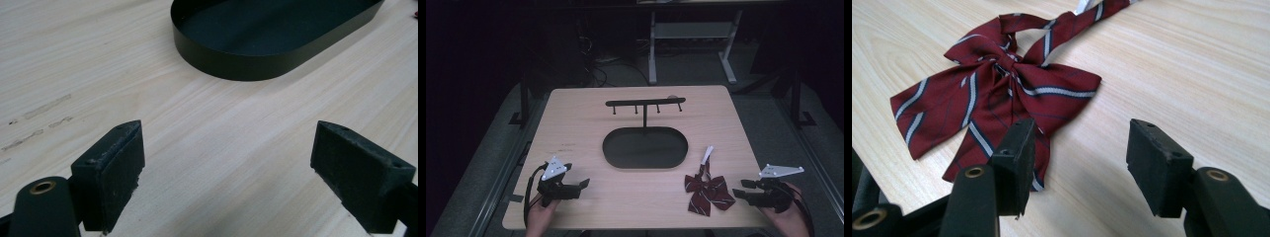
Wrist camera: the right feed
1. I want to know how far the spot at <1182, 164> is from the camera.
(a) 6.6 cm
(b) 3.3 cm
(a)
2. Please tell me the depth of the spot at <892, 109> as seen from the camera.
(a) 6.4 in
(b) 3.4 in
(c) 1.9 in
(a)
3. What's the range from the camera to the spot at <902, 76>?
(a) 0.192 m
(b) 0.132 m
(a)
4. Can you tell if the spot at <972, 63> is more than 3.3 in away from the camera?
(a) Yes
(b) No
(a)
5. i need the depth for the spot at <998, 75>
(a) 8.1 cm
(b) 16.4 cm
(b)
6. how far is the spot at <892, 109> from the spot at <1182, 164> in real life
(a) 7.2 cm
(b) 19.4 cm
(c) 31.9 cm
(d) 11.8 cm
(b)
